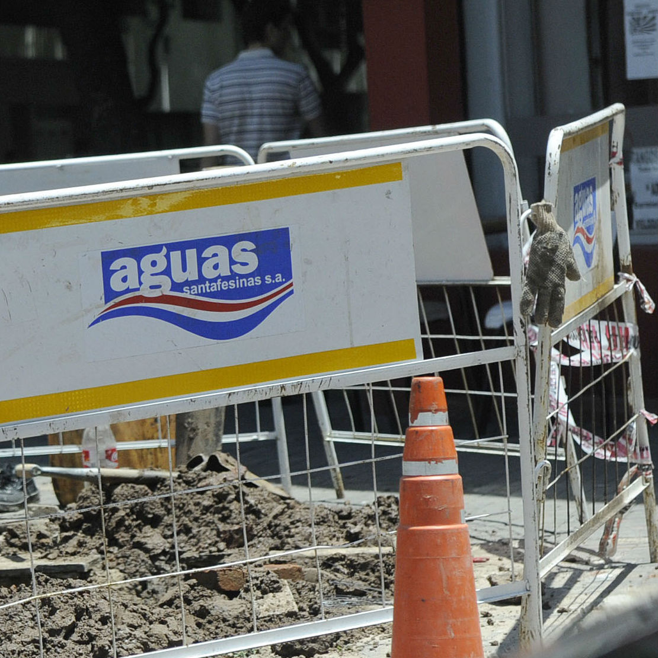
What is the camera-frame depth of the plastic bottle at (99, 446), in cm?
1277.3
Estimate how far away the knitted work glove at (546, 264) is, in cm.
830.5
